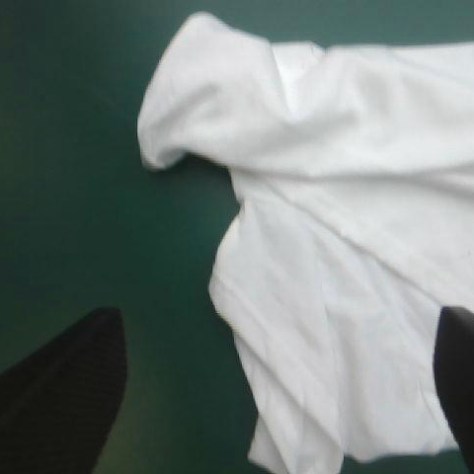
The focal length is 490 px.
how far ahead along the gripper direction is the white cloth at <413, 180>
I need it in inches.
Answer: Roughly 8.4 in ahead of the tips.
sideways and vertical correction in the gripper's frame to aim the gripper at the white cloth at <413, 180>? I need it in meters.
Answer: Go 0.090 m right and 0.024 m down.
